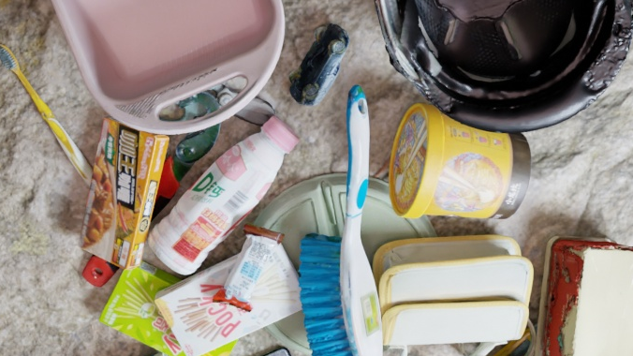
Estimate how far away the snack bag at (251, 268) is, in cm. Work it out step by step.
Endpoints: (264, 228), (231, 305)
Actual size: about 9.0 cm
Apparent size = sqrt((264 - 231)^2 + (305 - 228)^2) = 84 px
Focal length: about 860 px
Distance from the camera = focal length * actual size / apparent size = 860 * 9.0 / 84 = 92.1 cm
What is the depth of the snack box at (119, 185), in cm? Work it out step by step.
Endpoints: (138, 130), (106, 261)
Actual size: about 14.9 cm
Apparent size = sqrt((138 - 106)^2 + (261 - 130)^2) = 135 px
Distance from the camera = focal length * actual size / apparent size = 860 * 14.9 / 135 = 94.9 cm
